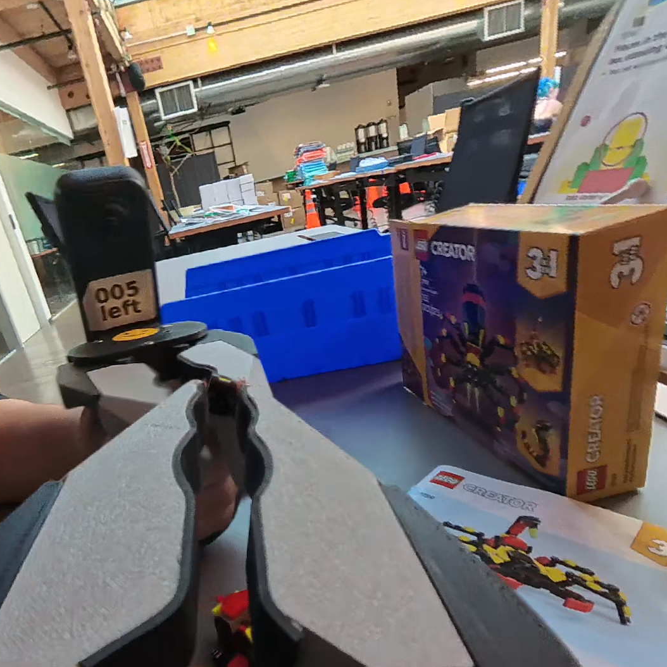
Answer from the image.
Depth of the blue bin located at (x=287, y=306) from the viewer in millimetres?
About 494 millimeters
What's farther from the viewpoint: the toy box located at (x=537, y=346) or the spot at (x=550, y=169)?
The spot at (x=550, y=169)
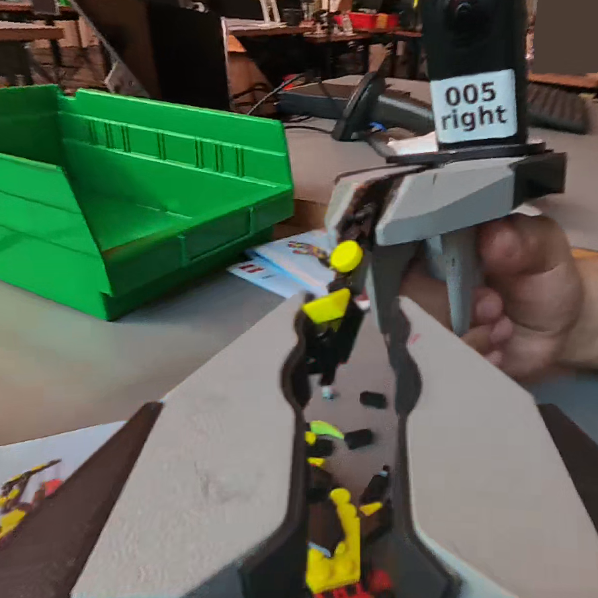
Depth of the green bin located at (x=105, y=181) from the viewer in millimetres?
About 599 millimeters
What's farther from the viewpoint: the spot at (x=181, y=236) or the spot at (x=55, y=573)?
The spot at (x=181, y=236)
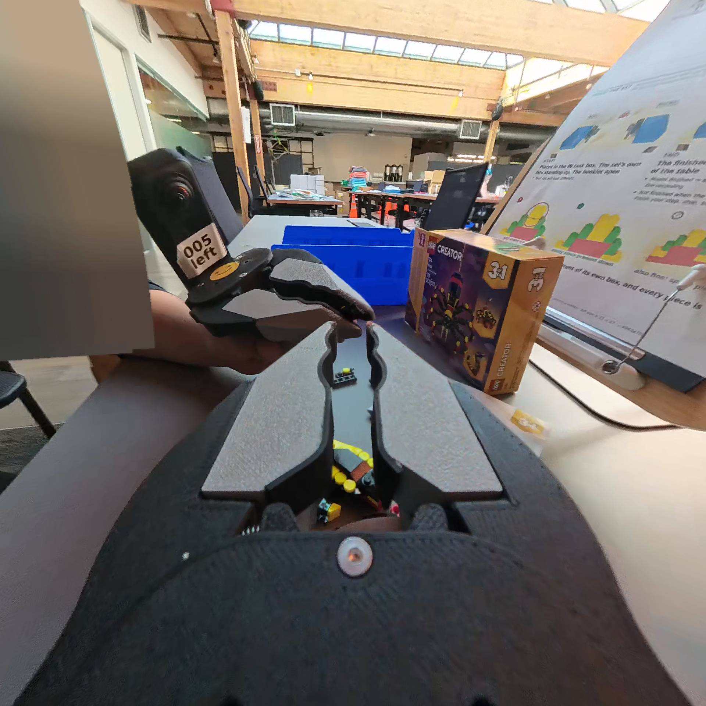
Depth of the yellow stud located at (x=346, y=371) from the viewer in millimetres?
About 327 millimeters
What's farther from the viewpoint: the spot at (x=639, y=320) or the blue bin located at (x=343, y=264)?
The blue bin located at (x=343, y=264)
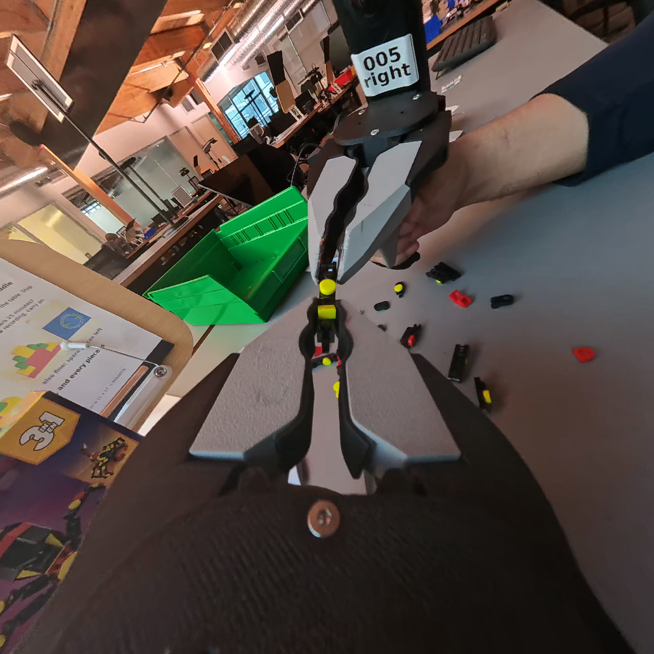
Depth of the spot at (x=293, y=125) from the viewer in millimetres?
About 3291 millimeters
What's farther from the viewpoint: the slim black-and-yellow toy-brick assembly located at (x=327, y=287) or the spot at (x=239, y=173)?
The spot at (x=239, y=173)
